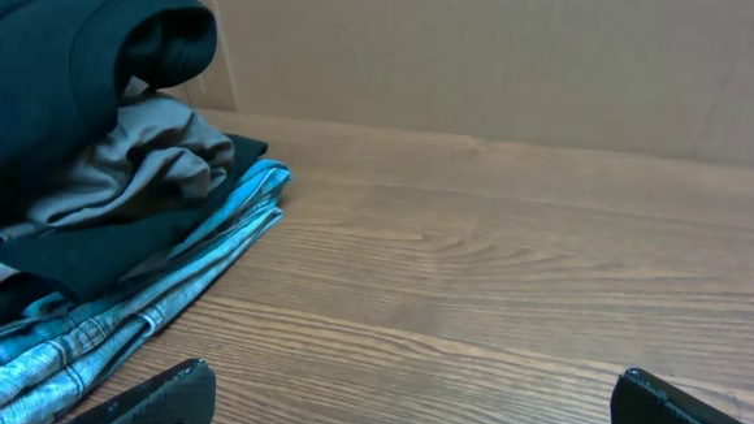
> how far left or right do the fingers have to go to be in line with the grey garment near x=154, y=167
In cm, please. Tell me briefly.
Close to 17.0 cm left.
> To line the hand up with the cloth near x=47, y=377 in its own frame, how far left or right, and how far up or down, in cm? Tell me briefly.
It's 21.1 cm left and 10.7 cm down.
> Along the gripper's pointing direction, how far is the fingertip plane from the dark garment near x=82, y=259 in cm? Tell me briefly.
It's 13.4 cm.
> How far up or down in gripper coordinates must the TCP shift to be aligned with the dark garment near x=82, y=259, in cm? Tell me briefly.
It's 4.3 cm down.
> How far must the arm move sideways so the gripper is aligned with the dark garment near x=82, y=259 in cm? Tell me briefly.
Looks like 18.7 cm left.
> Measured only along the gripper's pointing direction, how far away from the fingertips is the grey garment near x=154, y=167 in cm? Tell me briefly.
19.2 cm more.
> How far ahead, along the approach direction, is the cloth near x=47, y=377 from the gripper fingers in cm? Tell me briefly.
10.8 cm in the pointing direction.
